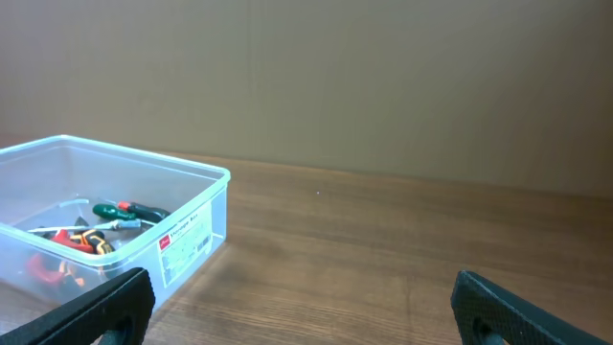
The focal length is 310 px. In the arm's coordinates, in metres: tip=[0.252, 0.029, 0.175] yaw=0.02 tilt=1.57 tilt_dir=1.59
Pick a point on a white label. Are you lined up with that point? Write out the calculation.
White label: pixel (182, 243)
Spot straight below the gripper: below the image
Gap right in the image ≈ -0.115 m
Gap up in the image ≈ 0.177 m
Image right, in the arm's axes = (cos(yaw), sin(yaw)) = (cos(0.02), sin(0.02)) = (1.000, 0.020)
Image up, in the arm's axes = (-sin(yaw), cos(yaw)) = (-0.020, 1.000)
Move = gap right × image right + gap up × image up = -0.115 × (1.000, 0.020) + 0.177 × (-0.020, 1.000) = (-0.119, 0.175) m
Target = tip + move = (0.252, 0.029) + (-0.119, 0.175) = (0.133, 0.204) m
Length of the move = √((-0.119)² + 0.175²) = 0.212 m
Lined up (within 0.02 m)? 0.212 ≥ 0.02, so no
